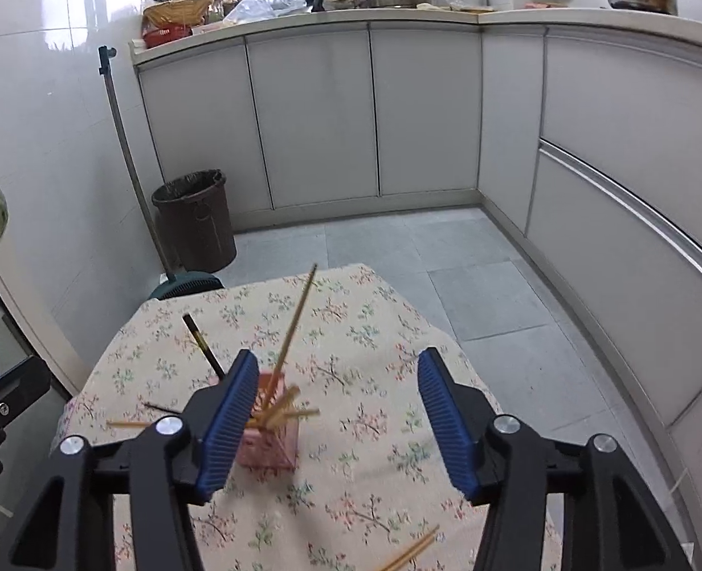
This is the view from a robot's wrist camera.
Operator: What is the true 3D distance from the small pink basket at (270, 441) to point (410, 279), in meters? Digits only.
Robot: 0.797
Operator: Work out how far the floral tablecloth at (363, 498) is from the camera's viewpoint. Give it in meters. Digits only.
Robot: 0.325
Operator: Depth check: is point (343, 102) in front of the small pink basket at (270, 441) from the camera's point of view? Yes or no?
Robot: no
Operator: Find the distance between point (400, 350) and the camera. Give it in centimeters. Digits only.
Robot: 47.6
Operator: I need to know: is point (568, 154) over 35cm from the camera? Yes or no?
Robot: yes
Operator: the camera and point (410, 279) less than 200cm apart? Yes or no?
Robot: yes
